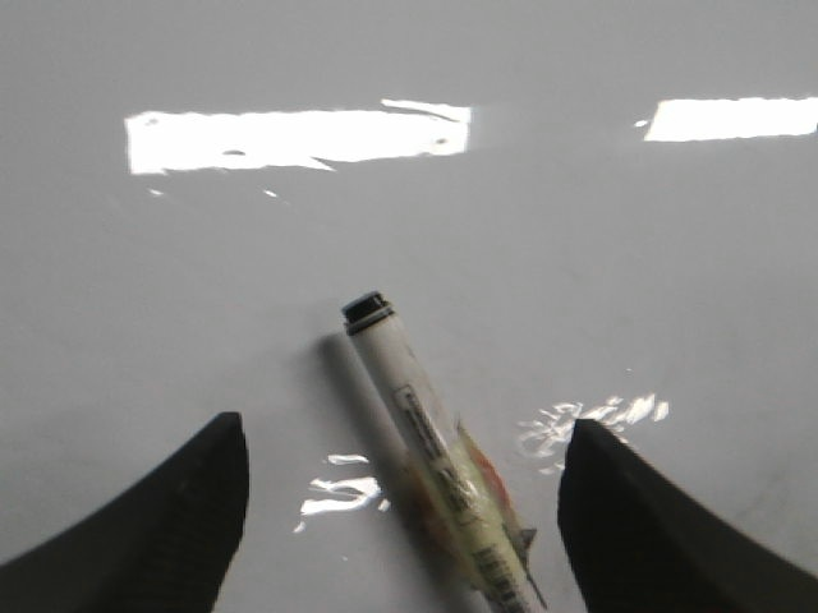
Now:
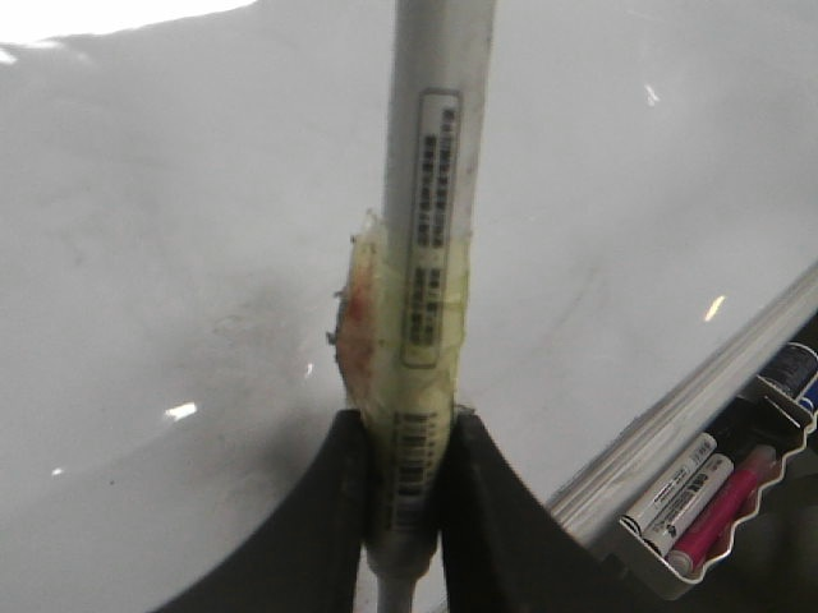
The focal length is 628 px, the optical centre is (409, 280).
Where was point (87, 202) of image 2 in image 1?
[452, 364]
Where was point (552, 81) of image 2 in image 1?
[764, 314]
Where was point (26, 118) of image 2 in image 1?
[430, 309]
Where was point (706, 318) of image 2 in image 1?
out of view
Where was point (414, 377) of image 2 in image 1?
moved
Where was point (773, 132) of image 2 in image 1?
out of view
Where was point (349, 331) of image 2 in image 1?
moved
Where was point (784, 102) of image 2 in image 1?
out of view
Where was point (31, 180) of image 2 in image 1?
[427, 347]
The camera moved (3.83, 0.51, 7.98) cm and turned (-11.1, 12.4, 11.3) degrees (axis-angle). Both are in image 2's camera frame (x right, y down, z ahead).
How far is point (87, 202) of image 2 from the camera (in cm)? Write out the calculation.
In image 1: (452, 364)
Lens distortion: small
With the camera's turn undone = (452, 364) rotated by (11.1, -12.4, -11.3) degrees = (320, 246)
Parallax in x = 320 - 87 = 233 px
Pixels from centre = 320 - 409 = -89 px
Depth = (focal length * move right - pixels from centre * move ahead) / parallax = (628 * 3.83 - (-89) * 7.98) / 233 = (2405.24 - (-710.22)) / 233 = 3115.46 / 233 = 13.4 cm
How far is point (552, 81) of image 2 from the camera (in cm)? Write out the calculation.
In image 1: (764, 314)
Lens distortion: small
With the camera's turn undone = (764, 314) rotated by (11.1, -12.4, -11.3) degrees = (595, 142)
Parallax in y = 142 - 81 = 61 px
Pixels from centre = 142 - 280 = -138 px
Depth = (focal length * move down - pixels from centre * move ahead) / parallax = (628 * 0.51 - (-138) * 7.98) / 61 = (320.28 - (-1101.24)) / 61 = 1421.52 / 61 = 23.3 cm
